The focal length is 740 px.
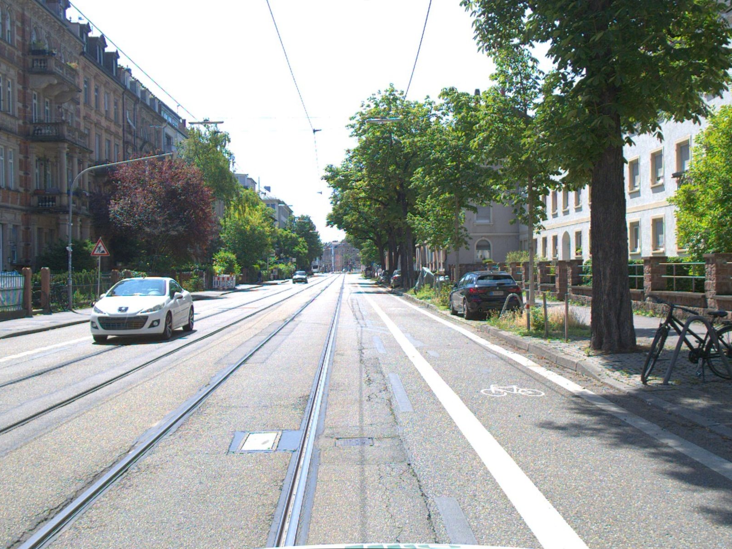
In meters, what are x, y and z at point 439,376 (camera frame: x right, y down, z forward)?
(1.00, 1.33, 10.06)

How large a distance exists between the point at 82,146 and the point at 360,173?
19.3 metres

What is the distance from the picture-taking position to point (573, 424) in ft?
23.1

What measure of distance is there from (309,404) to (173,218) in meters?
39.4

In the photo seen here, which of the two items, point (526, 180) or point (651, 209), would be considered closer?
point (526, 180)

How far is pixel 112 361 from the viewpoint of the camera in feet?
39.2

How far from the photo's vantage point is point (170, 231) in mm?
44685

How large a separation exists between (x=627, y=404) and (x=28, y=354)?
10.3m

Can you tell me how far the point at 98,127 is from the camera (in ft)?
171

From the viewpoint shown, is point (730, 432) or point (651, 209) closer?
point (730, 432)

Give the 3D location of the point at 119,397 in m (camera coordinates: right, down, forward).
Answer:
(-2.89, 1.38, 8.67)

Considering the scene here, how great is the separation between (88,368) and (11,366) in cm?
145

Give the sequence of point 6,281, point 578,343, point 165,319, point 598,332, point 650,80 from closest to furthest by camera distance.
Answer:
point 650,80, point 598,332, point 578,343, point 165,319, point 6,281

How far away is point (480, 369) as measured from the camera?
10943 mm

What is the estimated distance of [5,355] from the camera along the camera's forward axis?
13079 millimetres

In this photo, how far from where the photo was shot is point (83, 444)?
6.31 meters

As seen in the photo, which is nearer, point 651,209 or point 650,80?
point 650,80

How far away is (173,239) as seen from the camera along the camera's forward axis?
156ft

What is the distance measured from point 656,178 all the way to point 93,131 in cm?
3679

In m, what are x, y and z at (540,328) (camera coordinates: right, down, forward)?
(3.81, 1.12, 16.13)

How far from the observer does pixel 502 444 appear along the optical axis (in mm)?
6259

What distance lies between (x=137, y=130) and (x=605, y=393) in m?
58.6

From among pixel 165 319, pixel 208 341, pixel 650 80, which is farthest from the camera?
pixel 165 319
